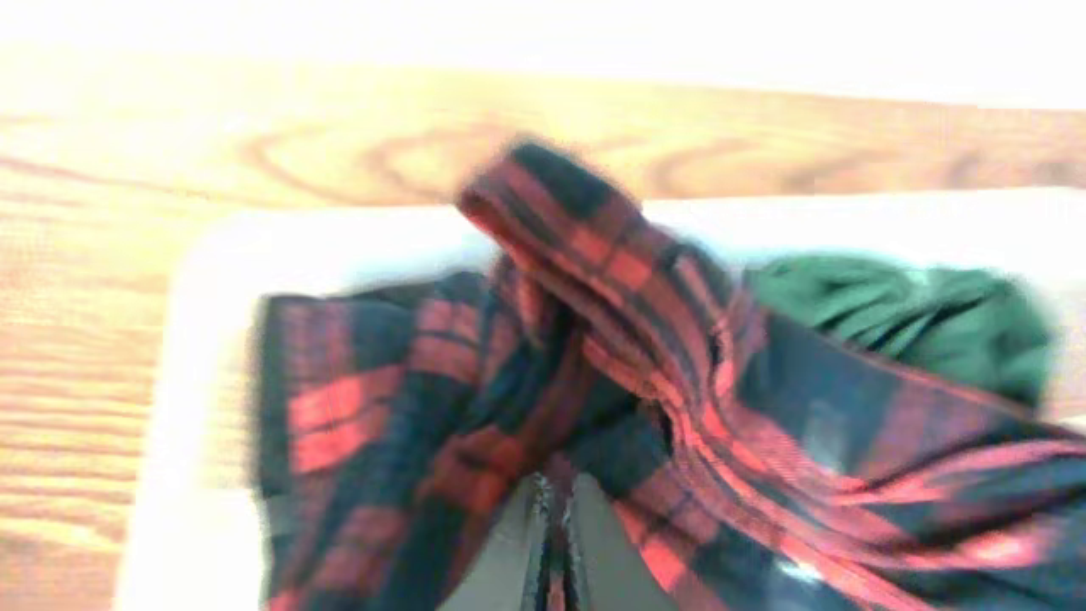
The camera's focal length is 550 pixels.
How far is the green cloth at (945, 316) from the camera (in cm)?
25.7
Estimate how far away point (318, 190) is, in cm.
37.0
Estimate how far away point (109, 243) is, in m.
0.34
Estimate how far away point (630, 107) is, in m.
0.43
